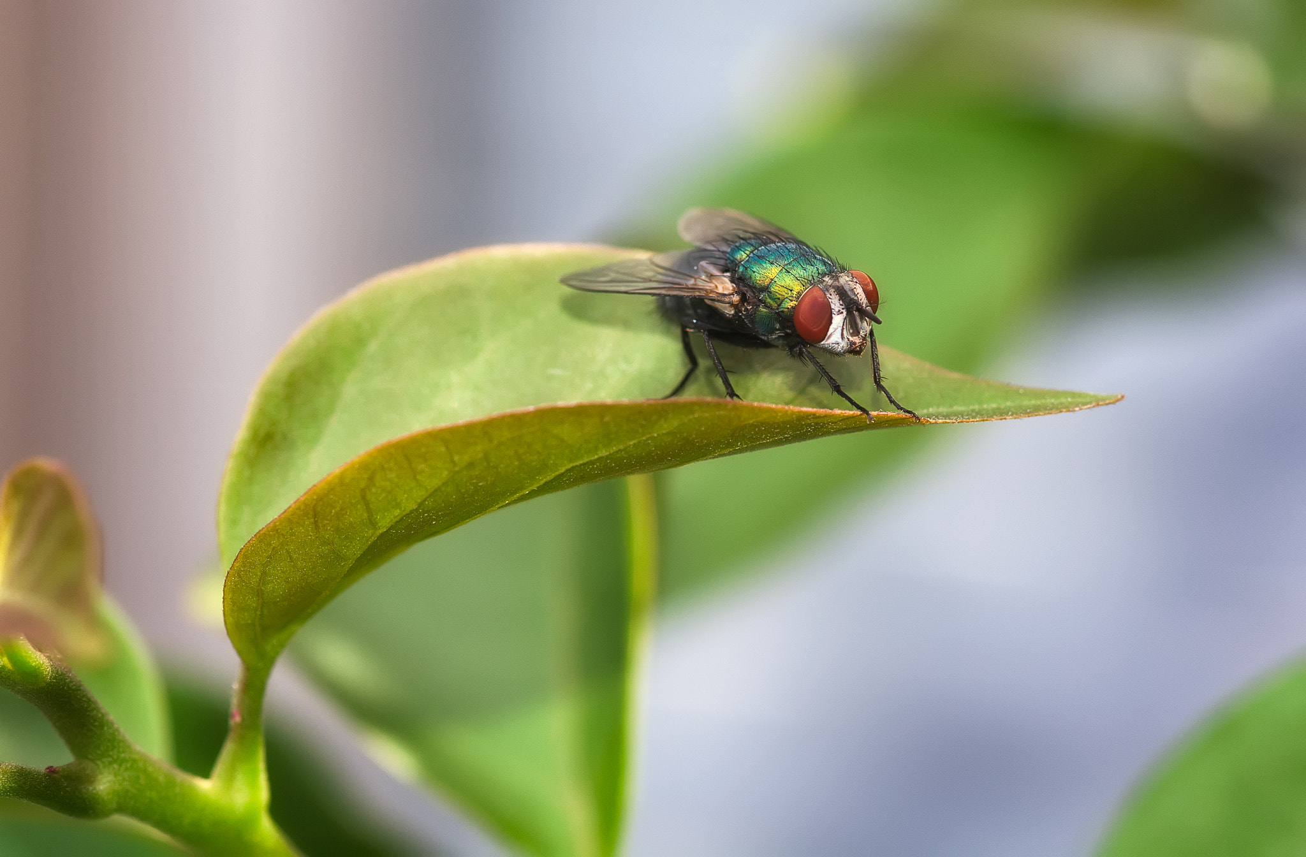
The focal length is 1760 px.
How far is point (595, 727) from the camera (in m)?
0.06
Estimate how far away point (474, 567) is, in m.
0.06
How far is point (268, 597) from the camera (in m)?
0.04
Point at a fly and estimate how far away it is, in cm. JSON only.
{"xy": [752, 294], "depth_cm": 5.7}
